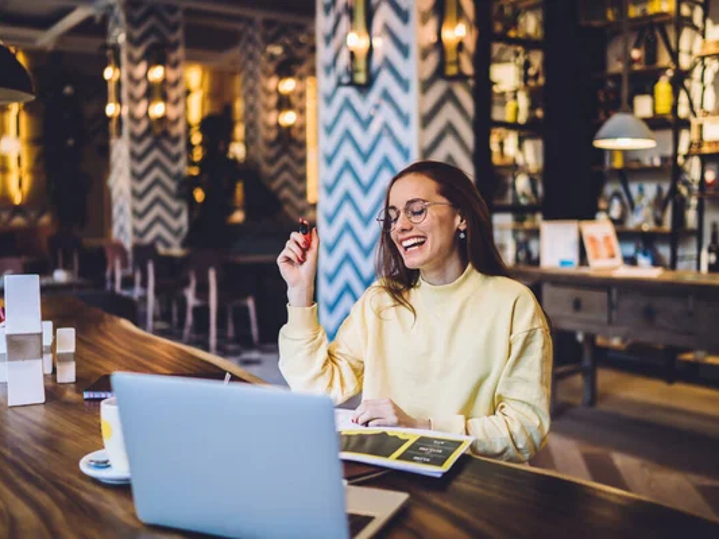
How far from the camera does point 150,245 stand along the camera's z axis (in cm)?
744

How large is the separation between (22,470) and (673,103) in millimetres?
5189

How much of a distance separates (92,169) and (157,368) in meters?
12.2

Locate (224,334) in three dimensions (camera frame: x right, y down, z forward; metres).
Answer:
(-1.40, 0.68, 7.46)

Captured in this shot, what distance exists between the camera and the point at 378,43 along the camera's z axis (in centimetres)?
505

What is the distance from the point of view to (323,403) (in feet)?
2.76

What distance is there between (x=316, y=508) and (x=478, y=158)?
451 centimetres

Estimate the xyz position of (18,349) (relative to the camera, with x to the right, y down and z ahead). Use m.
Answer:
(-0.81, 0.19, 1.71)

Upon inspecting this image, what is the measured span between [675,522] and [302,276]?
3.12 feet

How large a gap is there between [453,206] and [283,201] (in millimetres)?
9466

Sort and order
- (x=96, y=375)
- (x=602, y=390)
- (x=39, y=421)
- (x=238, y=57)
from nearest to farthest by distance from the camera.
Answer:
(x=39, y=421) < (x=96, y=375) < (x=602, y=390) < (x=238, y=57)

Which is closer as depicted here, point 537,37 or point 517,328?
point 517,328

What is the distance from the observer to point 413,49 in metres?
4.87

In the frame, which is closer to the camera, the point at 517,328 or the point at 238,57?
the point at 517,328

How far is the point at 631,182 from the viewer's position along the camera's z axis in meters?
6.04

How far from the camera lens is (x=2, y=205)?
39.6ft

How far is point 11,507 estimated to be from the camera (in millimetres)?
1106

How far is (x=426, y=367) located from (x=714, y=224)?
4.19 metres

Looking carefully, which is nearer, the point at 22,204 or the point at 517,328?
the point at 517,328

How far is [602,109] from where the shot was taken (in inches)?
235

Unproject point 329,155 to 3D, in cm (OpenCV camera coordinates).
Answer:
(-23, -87, 552)

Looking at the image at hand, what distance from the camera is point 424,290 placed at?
1.81 metres

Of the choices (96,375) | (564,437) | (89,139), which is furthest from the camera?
(89,139)
